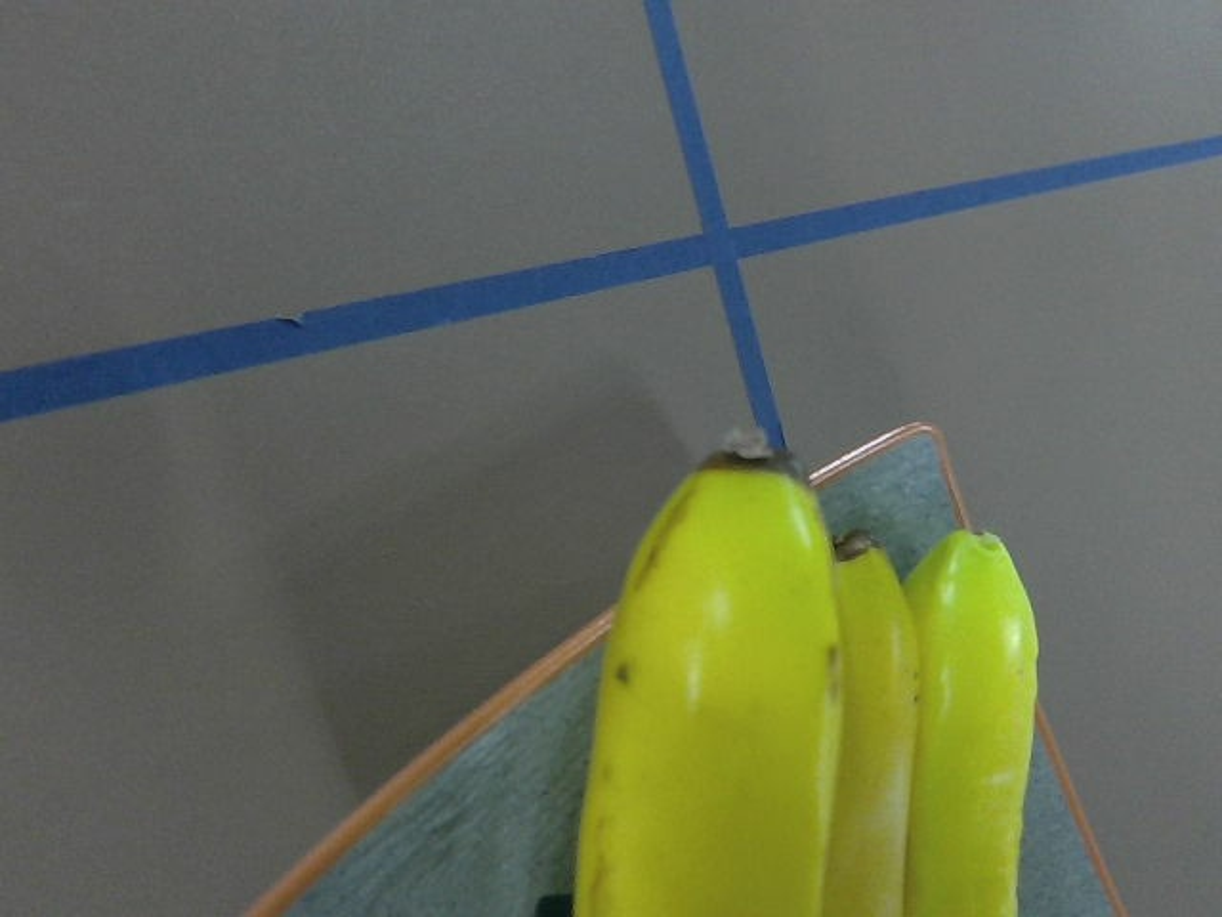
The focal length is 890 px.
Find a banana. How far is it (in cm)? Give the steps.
Pixel: (707, 810)
Edges: (601, 674), (838, 700)
Size in pixels = √((838 - 601)² + (700 - 674)²) = 238 px
Actual size ≈ 3.3 cm
Depth = focal length · actual size / size in pixels = 890 · 3.3 / 238 = 12.3 cm
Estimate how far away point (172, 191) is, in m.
0.200
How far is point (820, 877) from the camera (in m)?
0.122
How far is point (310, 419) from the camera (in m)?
0.213
